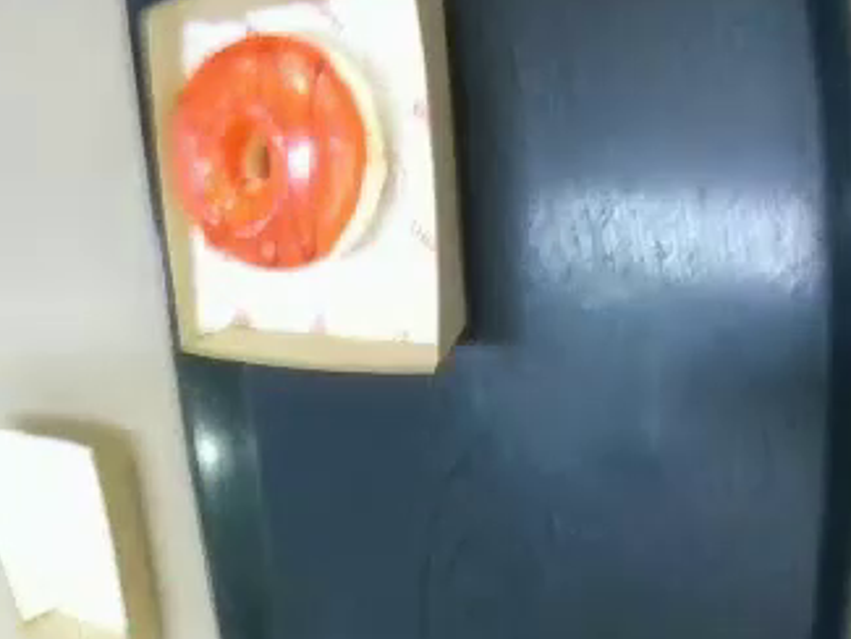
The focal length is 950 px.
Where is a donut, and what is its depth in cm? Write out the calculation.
Position in the image: (278, 155)
Endpoints: (277, 35), (277, 268)
Span in pixels = 268 − 35 = 233 px
Real span ≈ 8.7 cm
Depth = focal length × real span ÷ span in pixels = 950 × 8.7 ÷ 233 = 35.5 cm
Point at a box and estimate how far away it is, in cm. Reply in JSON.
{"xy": [373, 310], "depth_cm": 34.2}
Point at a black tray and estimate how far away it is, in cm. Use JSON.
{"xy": [616, 493], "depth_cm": 32.1}
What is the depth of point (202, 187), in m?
0.358
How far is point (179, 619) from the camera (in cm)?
52.5
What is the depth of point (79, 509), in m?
0.546
